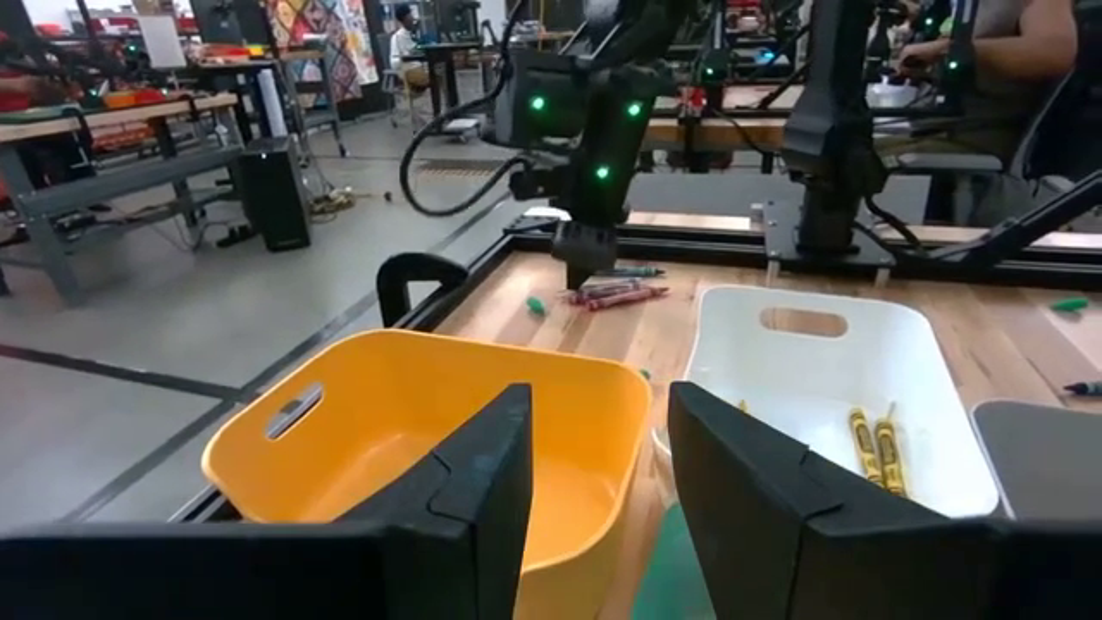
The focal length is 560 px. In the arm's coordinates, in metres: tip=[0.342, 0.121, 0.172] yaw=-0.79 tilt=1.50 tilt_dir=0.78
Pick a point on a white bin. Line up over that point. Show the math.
White bin: at (939, 372)
Where the gripper would land: below the picture
Error right in the picture ≈ 0.194 m
Error up in the picture ≈ 0.169 m
Picture right, in the arm's axes = (cos(yaw), sin(yaw)) = (cos(-0.79), sin(-0.79)) = (0.704, -0.710)
Picture up, in the arm's axes = (-sin(yaw), cos(yaw)) = (0.710, 0.704)
Move = error right * picture right + error up * picture up = 0.194 * (0.704, -0.710) + 0.169 * (0.710, 0.704) = (0.257, -0.019) m
New position = tip + move = (0.342, 0.121) + (0.257, -0.019) = (0.599, 0.102) m
Distance to move = sqrt(0.257^2 + (-0.019)^2) = 0.258 m
Lined up before moving (within 0.02 m)? 0.258 >= 0.02, so no
